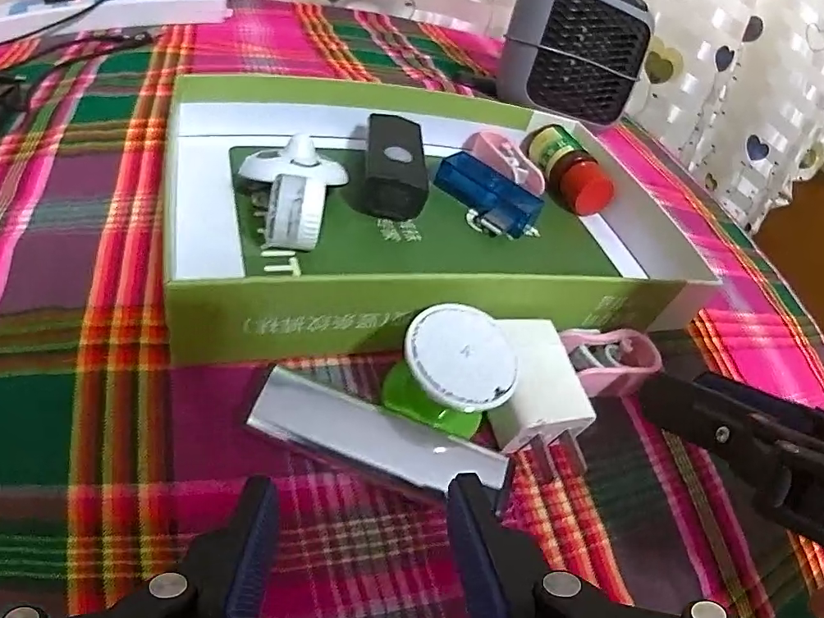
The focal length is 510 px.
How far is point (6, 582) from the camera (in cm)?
9.6
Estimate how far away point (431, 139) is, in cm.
26.4
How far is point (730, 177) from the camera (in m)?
0.723
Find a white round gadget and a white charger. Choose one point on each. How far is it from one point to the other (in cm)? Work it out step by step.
White round gadget: pixel (462, 360), depth ≈ 13.3 cm
White charger: pixel (548, 405), depth ≈ 14.7 cm
Difference in the image plane ≈ 3.3 cm
Depth difference = 14.7 - 13.3 = 1.4 cm
Distance = √(difference in the image plane² + depth difference²) = √(3.3² + 1.4²) = 3.6 cm
